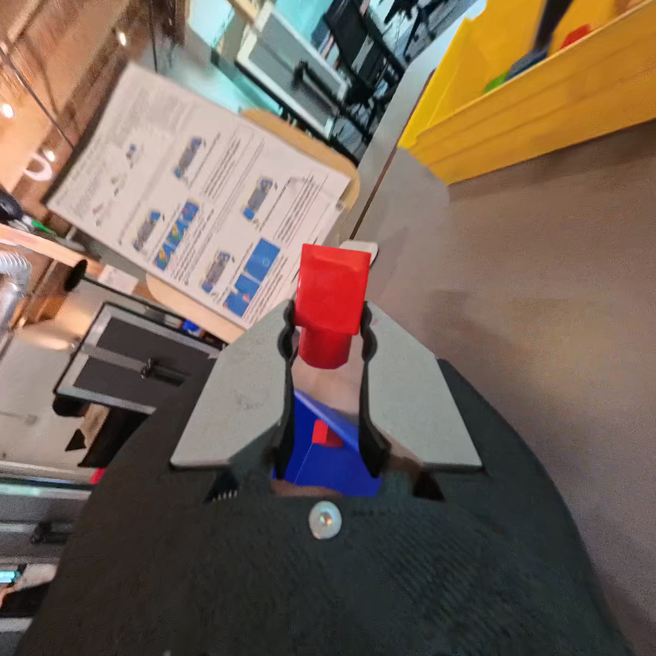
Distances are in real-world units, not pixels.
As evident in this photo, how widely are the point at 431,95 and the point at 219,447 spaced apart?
1.684 feet

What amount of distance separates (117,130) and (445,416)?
658 mm

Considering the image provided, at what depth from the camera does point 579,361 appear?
0.21 meters

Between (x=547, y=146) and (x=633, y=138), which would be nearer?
(x=633, y=138)

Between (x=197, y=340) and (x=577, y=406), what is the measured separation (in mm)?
836

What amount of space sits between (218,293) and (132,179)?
241 millimetres

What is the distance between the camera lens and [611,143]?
0.852 ft

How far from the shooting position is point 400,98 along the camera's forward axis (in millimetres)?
750

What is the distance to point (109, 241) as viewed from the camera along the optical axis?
452 mm

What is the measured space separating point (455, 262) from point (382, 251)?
167mm

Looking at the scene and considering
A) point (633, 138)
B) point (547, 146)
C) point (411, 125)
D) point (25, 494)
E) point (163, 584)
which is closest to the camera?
point (163, 584)

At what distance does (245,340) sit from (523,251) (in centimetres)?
30.5

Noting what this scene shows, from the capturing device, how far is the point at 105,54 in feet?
14.60

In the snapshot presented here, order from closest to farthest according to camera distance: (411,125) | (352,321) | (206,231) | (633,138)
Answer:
(352,321), (633,138), (411,125), (206,231)

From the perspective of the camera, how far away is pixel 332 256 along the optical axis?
125mm

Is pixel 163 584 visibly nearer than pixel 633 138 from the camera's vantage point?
Yes

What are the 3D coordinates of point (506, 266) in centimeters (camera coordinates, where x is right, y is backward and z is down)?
(18.8, -29.0, -6.5)

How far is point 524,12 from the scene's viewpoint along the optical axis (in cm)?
35.3

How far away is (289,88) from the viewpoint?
2.650 ft

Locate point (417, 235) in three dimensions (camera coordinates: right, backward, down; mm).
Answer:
(142, -433, -147)

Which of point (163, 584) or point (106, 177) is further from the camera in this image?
point (106, 177)

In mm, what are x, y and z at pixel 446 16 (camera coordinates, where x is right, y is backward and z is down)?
(1247, -2899, -3287)

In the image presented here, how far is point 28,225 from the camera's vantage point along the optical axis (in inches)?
152.63
